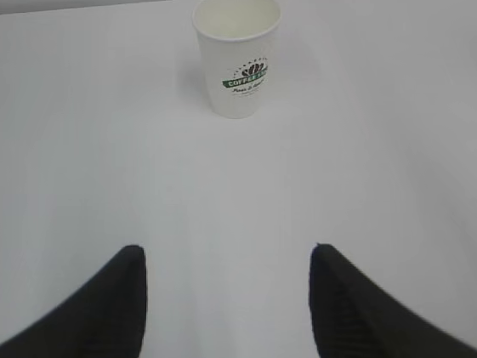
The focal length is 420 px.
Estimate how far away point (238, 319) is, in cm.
34.5
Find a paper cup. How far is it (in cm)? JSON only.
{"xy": [237, 51], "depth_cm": 40.1}
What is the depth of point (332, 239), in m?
0.39
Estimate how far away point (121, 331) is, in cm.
9.1
